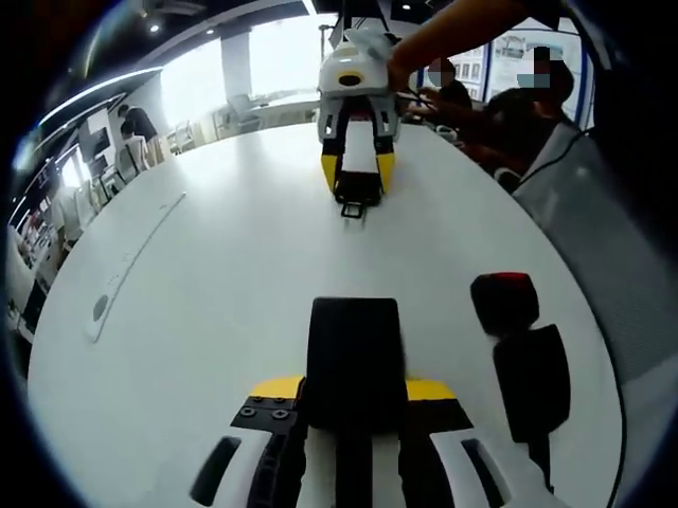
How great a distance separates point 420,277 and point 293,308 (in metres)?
0.109

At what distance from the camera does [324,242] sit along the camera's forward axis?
21.9 centimetres

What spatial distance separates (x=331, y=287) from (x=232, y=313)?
86 millimetres

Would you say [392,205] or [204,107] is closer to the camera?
[392,205]

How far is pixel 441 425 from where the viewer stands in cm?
6.2

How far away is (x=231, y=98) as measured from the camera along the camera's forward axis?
161.4cm

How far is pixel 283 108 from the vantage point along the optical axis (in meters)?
1.603

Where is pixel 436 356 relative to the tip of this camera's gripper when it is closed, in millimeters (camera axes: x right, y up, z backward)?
(59, -2, -27)

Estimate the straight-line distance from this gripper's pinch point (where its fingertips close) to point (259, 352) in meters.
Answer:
0.073

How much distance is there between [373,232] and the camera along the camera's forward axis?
230 mm

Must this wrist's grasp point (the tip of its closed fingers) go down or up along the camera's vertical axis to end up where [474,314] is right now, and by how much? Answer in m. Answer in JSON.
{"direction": "up", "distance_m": 0.022}

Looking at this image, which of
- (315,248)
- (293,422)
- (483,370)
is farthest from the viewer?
(315,248)

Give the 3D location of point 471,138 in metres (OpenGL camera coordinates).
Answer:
(0.591, 0.639, -0.823)

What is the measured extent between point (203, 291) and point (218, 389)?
0.315 feet

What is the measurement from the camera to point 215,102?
97.99 inches

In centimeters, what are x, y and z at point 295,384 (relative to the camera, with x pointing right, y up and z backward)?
(-2.5, -5.3, -9.2)

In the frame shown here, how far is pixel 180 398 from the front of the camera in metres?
0.112

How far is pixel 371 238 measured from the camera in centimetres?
22.3

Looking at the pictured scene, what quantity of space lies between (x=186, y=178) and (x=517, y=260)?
61.8 cm

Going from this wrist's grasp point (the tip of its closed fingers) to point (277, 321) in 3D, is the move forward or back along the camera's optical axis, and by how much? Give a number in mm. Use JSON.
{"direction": "forward", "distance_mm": 46}

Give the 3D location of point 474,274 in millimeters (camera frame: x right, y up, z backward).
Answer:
(120, -4, -192)

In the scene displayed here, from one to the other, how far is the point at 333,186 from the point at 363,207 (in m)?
0.045

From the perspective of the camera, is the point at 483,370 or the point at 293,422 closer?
the point at 293,422

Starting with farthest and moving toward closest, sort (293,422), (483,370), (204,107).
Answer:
(204,107)
(483,370)
(293,422)

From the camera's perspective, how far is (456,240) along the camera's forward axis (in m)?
0.224

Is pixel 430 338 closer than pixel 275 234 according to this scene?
Yes

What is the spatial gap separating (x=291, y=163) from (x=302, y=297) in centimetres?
29.7
